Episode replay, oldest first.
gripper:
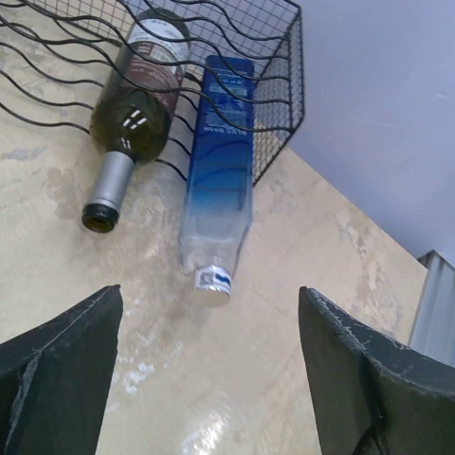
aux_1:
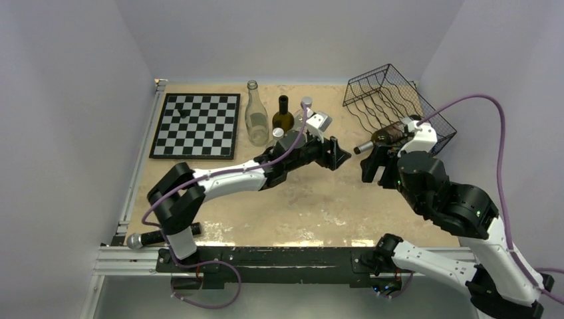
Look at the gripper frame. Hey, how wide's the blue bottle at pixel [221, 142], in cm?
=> 6.0 centimeters.
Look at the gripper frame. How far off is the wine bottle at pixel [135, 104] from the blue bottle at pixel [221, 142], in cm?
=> 8.8 centimeters.
